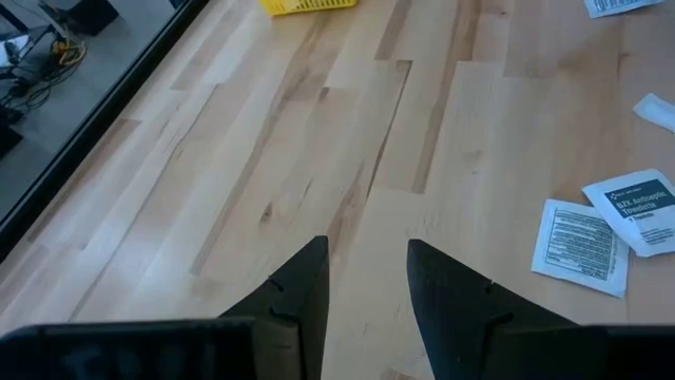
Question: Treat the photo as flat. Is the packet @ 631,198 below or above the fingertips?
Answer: above

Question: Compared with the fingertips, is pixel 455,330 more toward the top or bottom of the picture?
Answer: bottom

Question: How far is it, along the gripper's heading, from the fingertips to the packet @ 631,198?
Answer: 11.5 cm

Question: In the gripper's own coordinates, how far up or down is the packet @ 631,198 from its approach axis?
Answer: down 2.5 cm

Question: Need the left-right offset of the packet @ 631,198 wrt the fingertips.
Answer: right 18.4 cm

